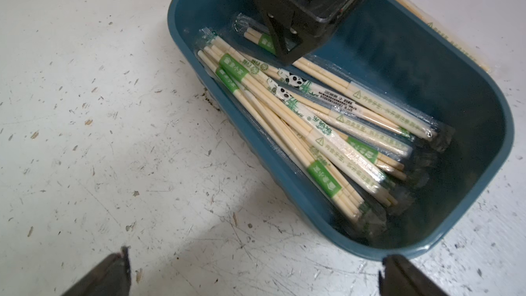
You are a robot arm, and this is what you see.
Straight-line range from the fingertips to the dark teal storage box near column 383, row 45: 225 mm.
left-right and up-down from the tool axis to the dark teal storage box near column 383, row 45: 120 mm to the right, 33 mm up.
